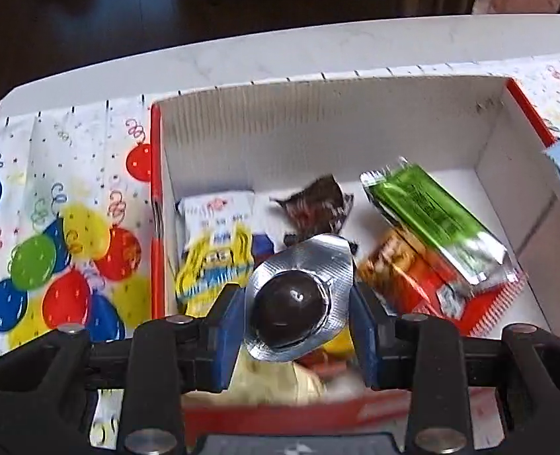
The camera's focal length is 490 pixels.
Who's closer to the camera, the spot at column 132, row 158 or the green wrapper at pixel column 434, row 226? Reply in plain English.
In the comparison between the spot at column 132, row 158 and the green wrapper at pixel column 434, row 226, the closer to the camera is the green wrapper at pixel column 434, row 226.
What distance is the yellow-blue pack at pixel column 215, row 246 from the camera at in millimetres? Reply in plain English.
The estimated depth of the yellow-blue pack at pixel column 215, row 246 from the camera is 333 millimetres.
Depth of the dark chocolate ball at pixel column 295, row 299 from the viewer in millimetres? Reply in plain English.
The estimated depth of the dark chocolate ball at pixel column 295, row 299 from the camera is 147 millimetres.
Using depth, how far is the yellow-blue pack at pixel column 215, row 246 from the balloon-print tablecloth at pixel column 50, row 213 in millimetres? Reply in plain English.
The vector from the yellow-blue pack at pixel column 215, row 246 to the balloon-print tablecloth at pixel column 50, row 213 has a length of 167 millimetres.
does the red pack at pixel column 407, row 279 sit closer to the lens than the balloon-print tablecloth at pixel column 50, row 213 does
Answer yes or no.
yes
